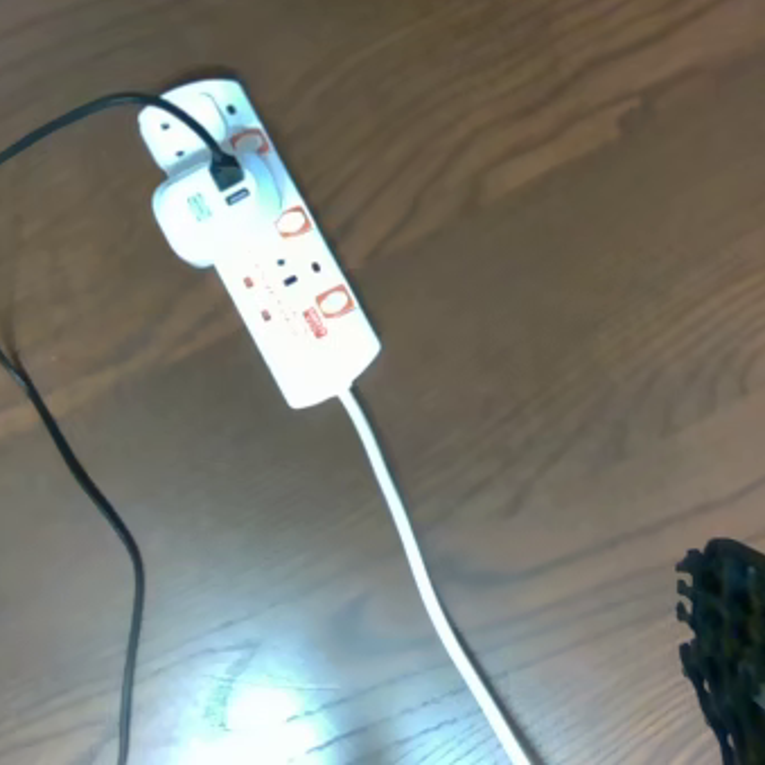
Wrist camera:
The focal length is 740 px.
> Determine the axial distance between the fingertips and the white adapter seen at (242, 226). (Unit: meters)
About 0.327 m along the axis.
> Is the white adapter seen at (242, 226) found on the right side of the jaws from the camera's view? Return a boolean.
false
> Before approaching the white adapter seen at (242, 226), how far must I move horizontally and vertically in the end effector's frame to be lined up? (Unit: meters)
It's 0.033 m left and 0.032 m down.
